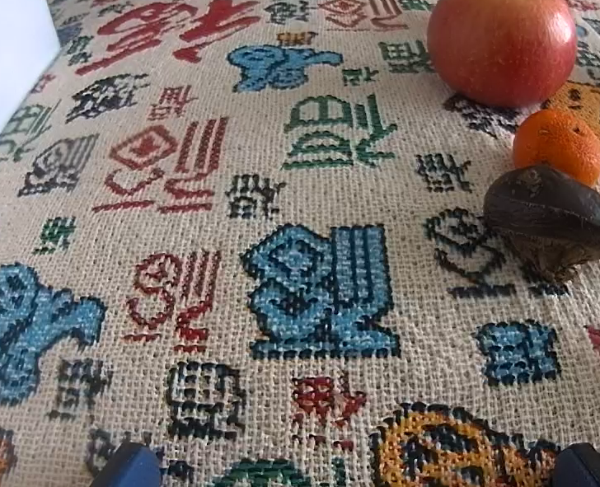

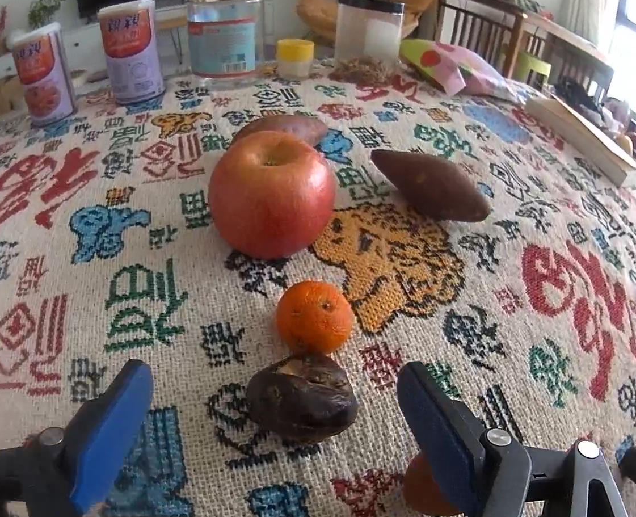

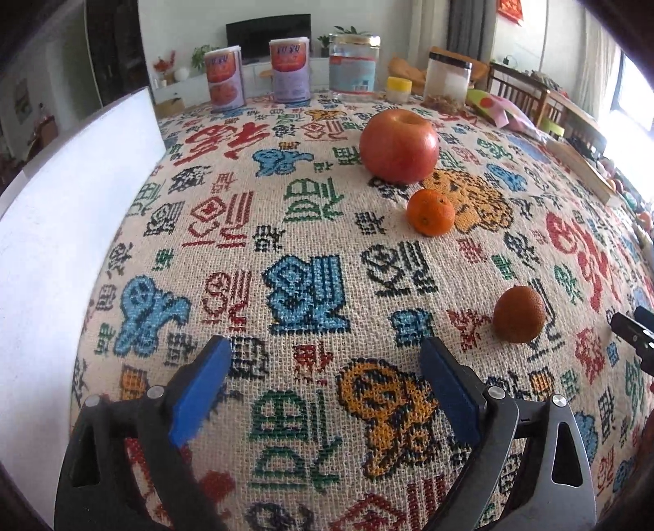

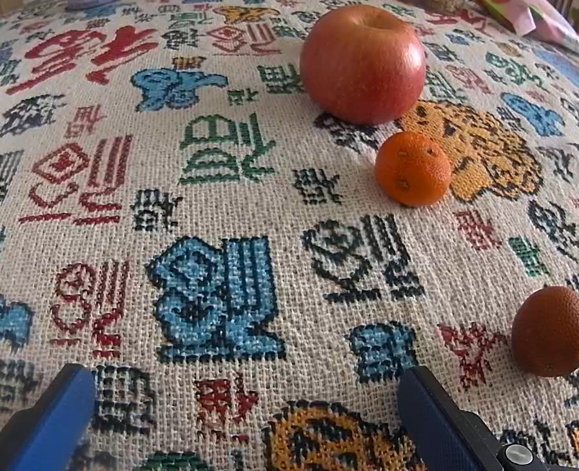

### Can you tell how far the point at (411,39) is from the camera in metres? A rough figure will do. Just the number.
0.18

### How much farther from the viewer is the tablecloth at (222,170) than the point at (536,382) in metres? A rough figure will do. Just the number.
0.05

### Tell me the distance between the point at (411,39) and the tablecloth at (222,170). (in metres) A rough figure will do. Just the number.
0.12

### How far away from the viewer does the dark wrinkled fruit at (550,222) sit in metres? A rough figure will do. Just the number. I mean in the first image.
0.12

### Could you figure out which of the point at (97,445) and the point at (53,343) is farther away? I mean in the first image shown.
point at (53,343)

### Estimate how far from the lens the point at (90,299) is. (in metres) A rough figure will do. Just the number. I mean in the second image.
0.16

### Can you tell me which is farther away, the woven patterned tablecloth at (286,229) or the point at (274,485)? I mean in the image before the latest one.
woven patterned tablecloth at (286,229)

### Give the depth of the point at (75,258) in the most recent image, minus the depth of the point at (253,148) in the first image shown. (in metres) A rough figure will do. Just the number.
-0.06

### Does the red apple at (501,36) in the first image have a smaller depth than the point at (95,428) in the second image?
Nope.

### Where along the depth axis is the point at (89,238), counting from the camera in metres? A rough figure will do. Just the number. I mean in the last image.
0.14

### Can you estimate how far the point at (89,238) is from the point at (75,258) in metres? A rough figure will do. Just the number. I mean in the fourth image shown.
0.01

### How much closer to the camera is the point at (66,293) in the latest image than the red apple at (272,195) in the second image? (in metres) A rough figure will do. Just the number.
0.03

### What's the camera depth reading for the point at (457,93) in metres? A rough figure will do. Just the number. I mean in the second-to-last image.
0.33

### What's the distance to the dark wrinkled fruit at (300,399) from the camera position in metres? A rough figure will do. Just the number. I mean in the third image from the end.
0.11

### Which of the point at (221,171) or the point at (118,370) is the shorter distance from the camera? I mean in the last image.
point at (118,370)

